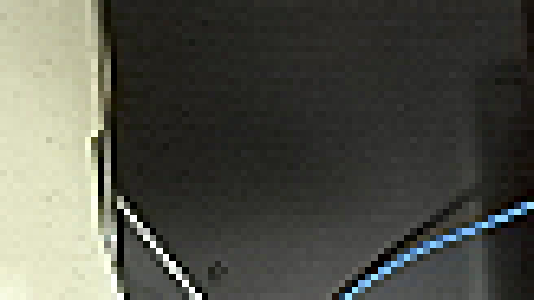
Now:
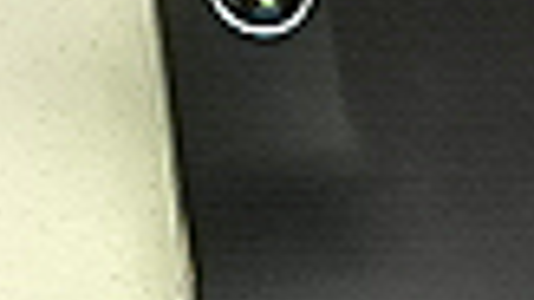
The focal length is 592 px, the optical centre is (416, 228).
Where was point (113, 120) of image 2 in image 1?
out of view
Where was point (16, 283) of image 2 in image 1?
out of view
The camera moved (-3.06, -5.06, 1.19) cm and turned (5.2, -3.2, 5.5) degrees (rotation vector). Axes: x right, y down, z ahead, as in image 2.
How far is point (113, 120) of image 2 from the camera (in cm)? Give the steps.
Match in image 1: out of view, so can't triangulate
Estimated depth ~ 55.4 cm
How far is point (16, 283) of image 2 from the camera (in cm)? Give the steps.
Match in image 1: out of view, so can't triangulate
Estimated depth ~ 53.6 cm
